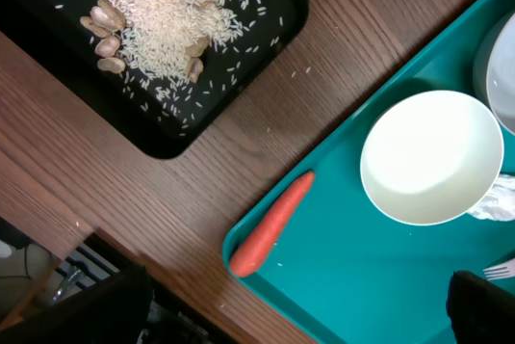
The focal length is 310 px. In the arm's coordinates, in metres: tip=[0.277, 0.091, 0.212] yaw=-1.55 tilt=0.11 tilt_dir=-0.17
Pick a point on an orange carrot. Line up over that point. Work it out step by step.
Orange carrot: at (251, 253)
Where the gripper would land: (295, 128)
Offset right in the picture ≈ -0.045 m
Offset up in the picture ≈ -0.122 m
Picture right, in the arm's axes = (cos(yaw), sin(yaw)) = (cos(-1.55), sin(-1.55)) = (0.021, -1.000)
Picture up, in the arm's axes = (-sin(yaw), cos(yaw)) = (1.000, 0.021)
Move = offset right × picture right + offset up × picture up = -0.045 × (0.021, -1.000) + (-0.122) × (1.000, 0.021) = (-0.123, 0.042) m
Goal = tip + move = (0.277, 0.091) + (-0.123, 0.042) = (0.154, 0.133) m
Length of the move = √((-0.123)² + 0.042²) = 0.130 m
Lined up before moving (within 0.02 m)? 0.130 ≥ 0.02, so no
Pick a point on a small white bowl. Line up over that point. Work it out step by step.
Small white bowl: at (432, 151)
Where the gripper would land: (295, 128)
Offset right in the picture ≈ 0.131 m
Offset up in the picture ≈ -0.019 m
Picture right, in the arm's axes = (cos(yaw), sin(yaw)) = (cos(-1.55), sin(-1.55)) = (0.021, -1.000)
Picture up, in the arm's axes = (-sin(yaw), cos(yaw)) = (1.000, 0.021)
Move = offset right × picture right + offset up × picture up = 0.131 × (0.021, -1.000) + (-0.019) × (1.000, 0.021) = (-0.016, -0.131) m
Goal = tip + move = (0.277, 0.091) + (-0.016, -0.131) = (0.261, -0.040) m
Length of the move = √((-0.016)² + (-0.131)²) = 0.132 m
Lined up before moving (within 0.02 m)? 0.132 ≥ 0.02, so no
